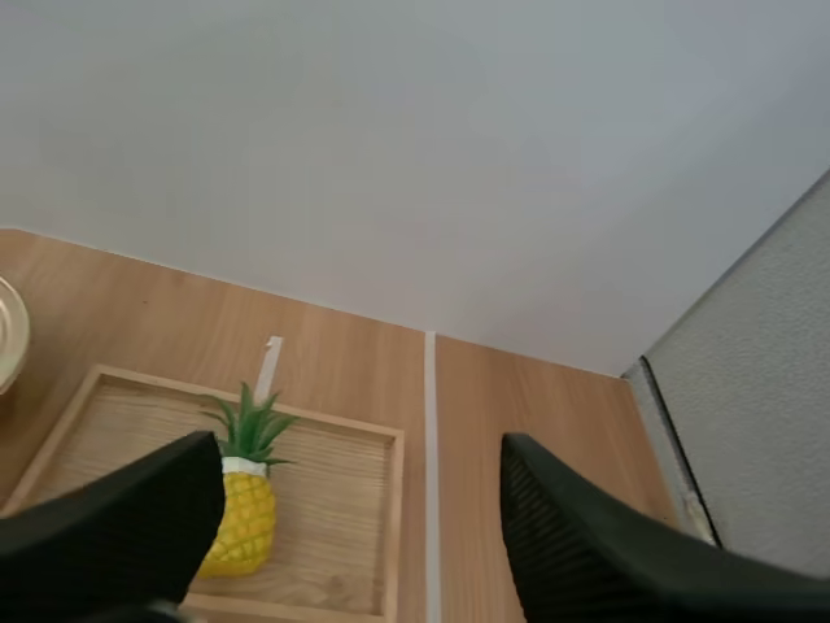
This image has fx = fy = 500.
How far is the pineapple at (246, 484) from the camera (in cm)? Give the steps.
Real span ~ 12.0 cm
Opposite edges: (244, 574), (250, 394)
Span in the image = sqrt((250 - 244)**2 + (574 - 394)**2) = 180 px
Depth = focal length * real span / span in the image = 500 * 12.0 / 180 = 33.3 cm
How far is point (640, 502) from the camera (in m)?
0.514
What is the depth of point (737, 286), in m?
0.504
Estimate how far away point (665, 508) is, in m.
0.521
